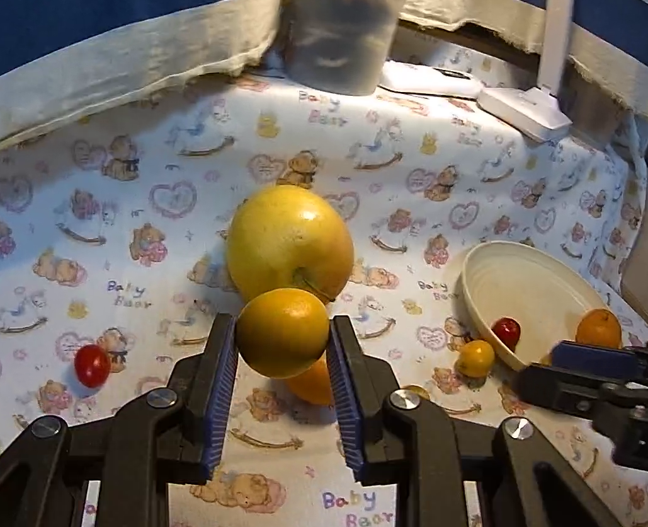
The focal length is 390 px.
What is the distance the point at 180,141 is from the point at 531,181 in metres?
0.340

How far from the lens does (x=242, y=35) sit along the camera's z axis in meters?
0.197

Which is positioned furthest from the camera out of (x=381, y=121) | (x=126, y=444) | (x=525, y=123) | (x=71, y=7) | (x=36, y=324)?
(x=525, y=123)

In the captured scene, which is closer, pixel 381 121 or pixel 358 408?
pixel 358 408

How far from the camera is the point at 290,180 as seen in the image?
0.949ft

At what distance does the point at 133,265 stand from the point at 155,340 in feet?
0.238

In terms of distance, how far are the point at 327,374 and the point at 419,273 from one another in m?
0.180

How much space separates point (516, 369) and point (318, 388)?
0.159 metres

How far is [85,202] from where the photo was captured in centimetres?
24.8

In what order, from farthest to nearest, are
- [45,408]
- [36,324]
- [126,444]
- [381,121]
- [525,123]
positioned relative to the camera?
[525,123] → [381,121] → [36,324] → [45,408] → [126,444]

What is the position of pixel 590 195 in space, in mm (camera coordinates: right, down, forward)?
(339, -75, 398)

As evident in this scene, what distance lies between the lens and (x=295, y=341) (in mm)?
108

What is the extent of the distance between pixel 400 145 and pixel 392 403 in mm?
246

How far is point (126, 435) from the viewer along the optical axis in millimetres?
64

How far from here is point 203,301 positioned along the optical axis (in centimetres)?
27.6

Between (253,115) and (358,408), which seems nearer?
(358,408)

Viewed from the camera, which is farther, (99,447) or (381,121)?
(381,121)

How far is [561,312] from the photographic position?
1.137 feet

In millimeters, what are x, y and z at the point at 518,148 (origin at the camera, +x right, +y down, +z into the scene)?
(190, -104, 326)

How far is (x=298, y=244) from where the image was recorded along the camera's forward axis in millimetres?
241

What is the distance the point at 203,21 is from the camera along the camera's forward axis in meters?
0.174

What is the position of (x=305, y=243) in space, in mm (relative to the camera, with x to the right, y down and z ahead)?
(-11, -13, 242)

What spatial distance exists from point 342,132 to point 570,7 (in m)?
0.270
